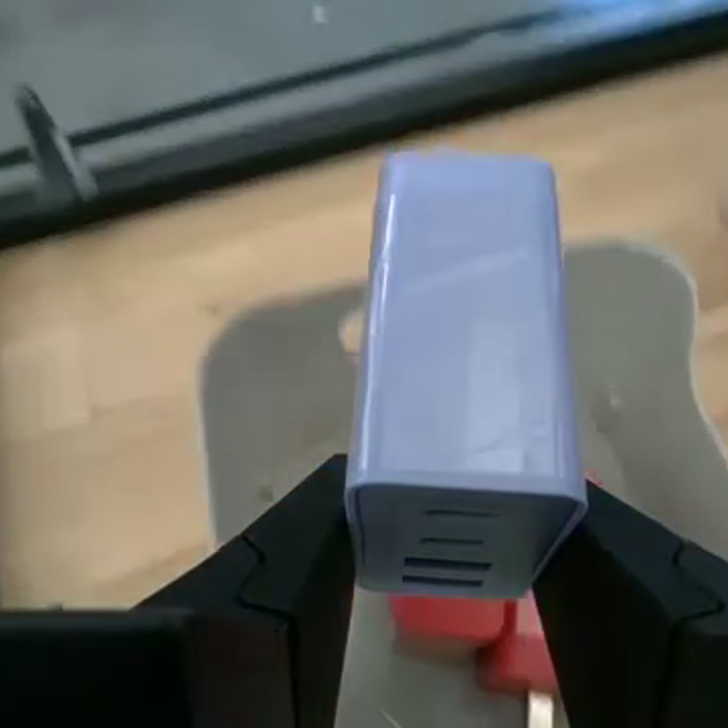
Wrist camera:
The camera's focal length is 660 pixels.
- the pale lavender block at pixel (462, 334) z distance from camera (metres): 0.082
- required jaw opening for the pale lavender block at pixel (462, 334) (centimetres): 2.5
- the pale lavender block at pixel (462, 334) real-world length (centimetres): 6.7
